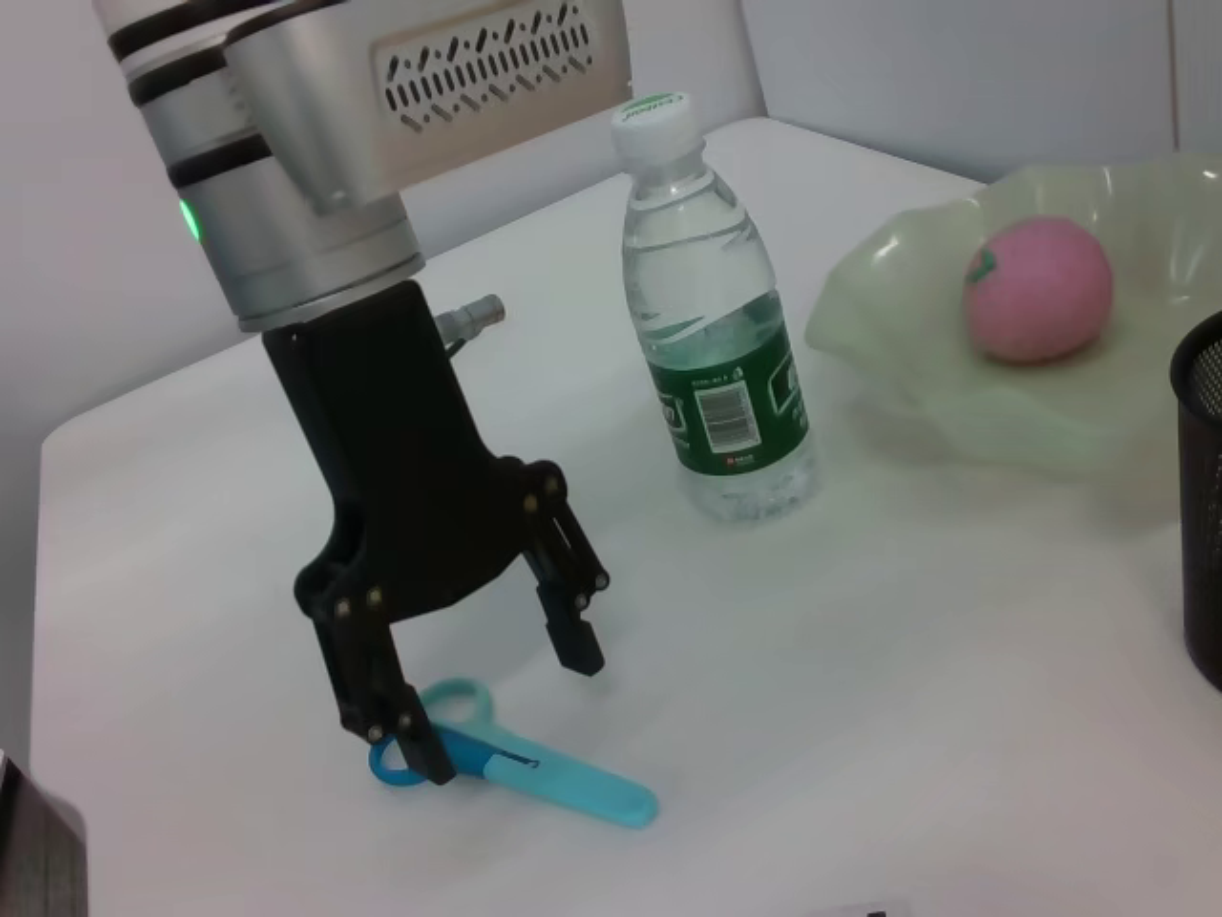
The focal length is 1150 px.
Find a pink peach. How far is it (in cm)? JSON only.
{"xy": [1035, 287], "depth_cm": 50.4}
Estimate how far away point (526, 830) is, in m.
0.40
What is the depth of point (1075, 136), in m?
0.64
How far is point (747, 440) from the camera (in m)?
0.47
